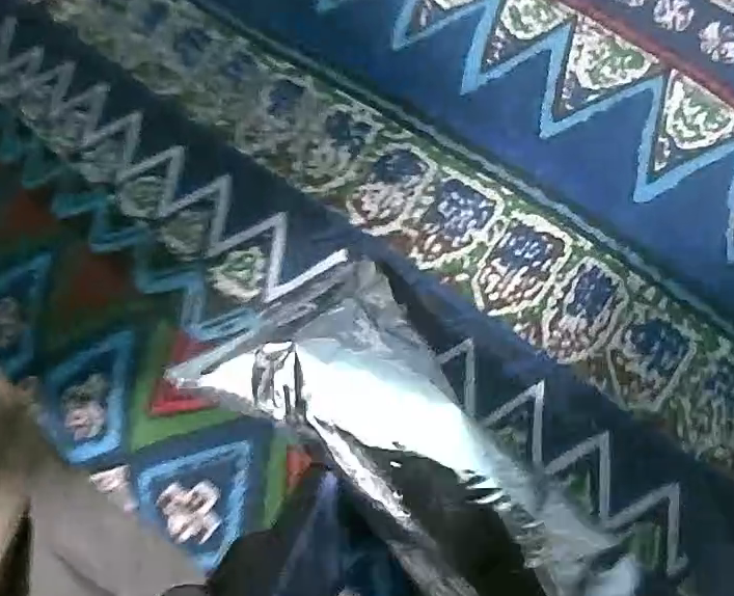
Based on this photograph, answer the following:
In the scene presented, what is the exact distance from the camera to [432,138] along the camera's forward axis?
0.148 metres

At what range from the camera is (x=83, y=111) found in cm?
17.0

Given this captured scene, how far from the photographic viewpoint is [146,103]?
16.5cm

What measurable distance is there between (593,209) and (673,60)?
0.046m

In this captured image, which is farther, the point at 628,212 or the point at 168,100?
the point at 168,100

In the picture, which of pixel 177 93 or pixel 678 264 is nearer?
pixel 678 264

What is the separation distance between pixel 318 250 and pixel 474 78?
0.056 metres

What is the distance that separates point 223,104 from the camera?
16.1cm

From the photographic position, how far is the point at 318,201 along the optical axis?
152mm

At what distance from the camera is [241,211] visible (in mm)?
155

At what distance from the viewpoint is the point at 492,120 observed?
146 millimetres

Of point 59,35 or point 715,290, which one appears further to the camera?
point 59,35

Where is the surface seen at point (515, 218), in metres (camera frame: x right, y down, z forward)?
(0.033, -0.018, 0.141)

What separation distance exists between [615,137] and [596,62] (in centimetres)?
2.1

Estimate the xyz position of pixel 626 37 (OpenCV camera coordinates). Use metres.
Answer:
(0.062, -0.066, 0.142)

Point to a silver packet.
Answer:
[473,489]

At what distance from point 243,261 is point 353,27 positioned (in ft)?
0.216

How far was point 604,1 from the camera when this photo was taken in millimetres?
144
